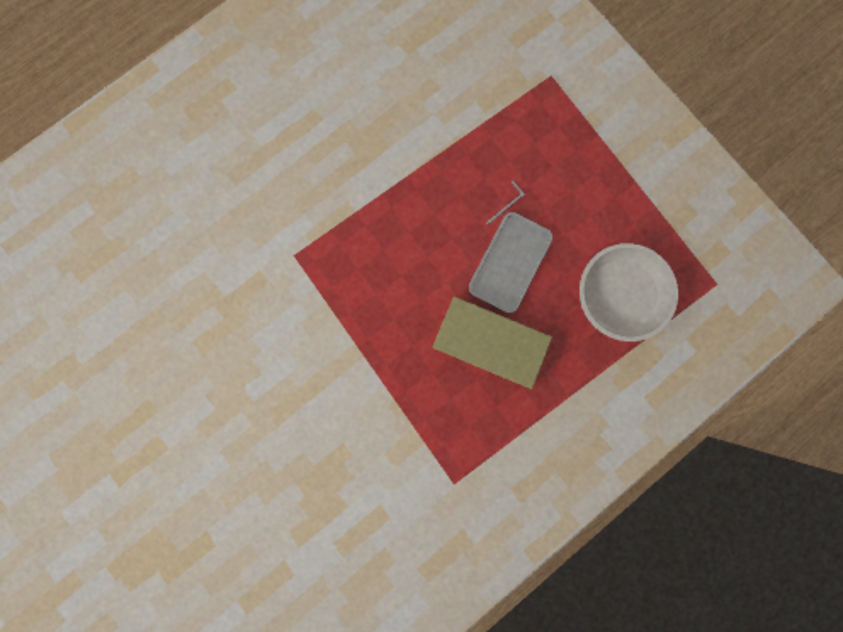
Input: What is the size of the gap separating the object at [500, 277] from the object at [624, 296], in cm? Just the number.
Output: 4
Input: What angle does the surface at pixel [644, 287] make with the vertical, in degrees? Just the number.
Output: 89
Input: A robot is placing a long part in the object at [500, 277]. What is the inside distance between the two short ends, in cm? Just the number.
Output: 8
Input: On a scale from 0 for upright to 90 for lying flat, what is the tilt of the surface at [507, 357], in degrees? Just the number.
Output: 90
